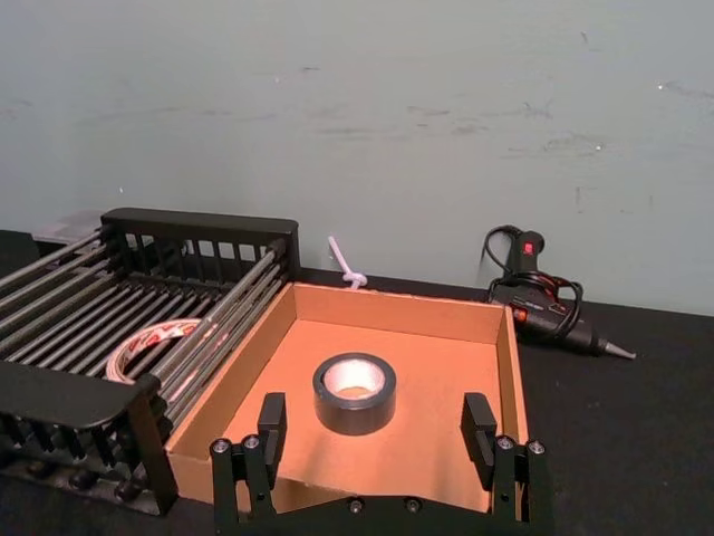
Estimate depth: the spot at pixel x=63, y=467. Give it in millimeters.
277 mm
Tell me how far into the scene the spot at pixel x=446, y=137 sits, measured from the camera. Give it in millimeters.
425 mm
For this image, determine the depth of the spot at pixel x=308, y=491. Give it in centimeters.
22.7 cm
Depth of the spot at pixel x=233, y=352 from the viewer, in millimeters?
327 mm
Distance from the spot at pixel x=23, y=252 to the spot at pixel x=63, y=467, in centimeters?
43.5 cm
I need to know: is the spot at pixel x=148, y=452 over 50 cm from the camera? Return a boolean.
False
